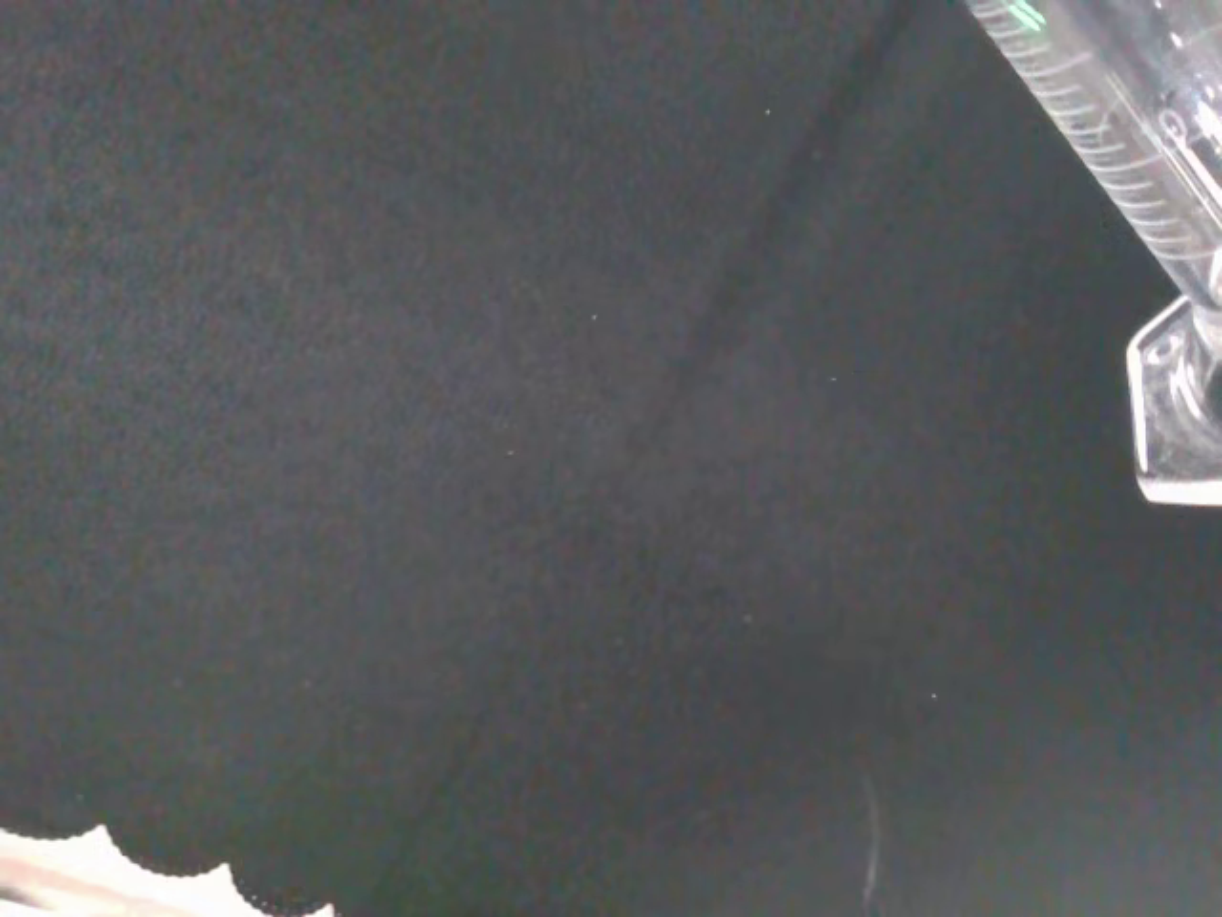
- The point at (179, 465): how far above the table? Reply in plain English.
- It's 0.0 centimetres up.
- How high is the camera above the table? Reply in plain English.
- The camera is at 29.4 centimetres.
